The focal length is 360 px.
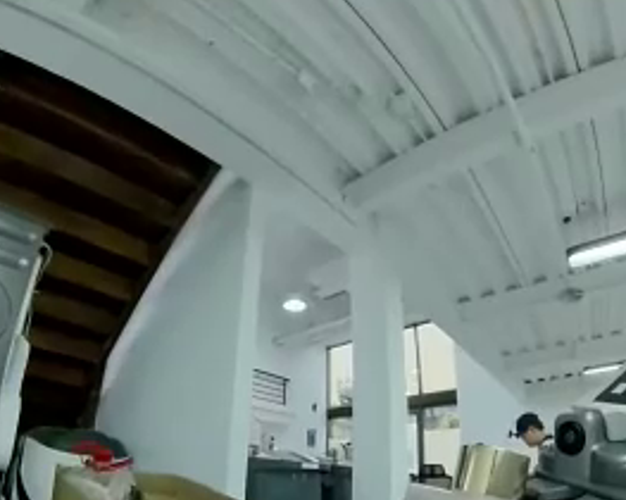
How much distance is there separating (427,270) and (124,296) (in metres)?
2.351

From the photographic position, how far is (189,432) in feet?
4.452

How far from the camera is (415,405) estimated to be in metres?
4.473

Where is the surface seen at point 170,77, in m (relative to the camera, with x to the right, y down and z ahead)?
(-0.558, -0.744, 1.472)

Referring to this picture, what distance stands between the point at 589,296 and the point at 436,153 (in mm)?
2544

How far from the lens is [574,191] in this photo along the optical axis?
2.270 metres

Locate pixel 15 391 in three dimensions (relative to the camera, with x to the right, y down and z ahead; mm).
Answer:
(-940, 373, 848)

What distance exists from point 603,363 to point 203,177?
17.033 ft

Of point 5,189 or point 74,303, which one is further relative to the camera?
point 74,303

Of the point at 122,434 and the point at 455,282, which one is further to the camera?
the point at 455,282

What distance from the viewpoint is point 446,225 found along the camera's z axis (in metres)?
2.605

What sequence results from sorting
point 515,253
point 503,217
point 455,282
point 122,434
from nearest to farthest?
point 122,434 < point 503,217 < point 515,253 < point 455,282

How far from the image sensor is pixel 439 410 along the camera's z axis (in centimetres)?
429.4

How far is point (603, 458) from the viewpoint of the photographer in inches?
4.83

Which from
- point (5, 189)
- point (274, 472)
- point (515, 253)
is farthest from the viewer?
point (515, 253)

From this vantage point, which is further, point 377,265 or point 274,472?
point 377,265

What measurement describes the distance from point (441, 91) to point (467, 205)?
2.854ft

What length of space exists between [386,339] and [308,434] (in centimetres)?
265.7

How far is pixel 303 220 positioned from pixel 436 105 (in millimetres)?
920

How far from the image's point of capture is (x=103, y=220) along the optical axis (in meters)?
1.896

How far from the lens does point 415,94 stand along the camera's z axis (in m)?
1.808

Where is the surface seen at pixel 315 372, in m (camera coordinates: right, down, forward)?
(0.049, 1.550, 4.440)

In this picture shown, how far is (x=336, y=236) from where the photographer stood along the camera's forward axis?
2.248m
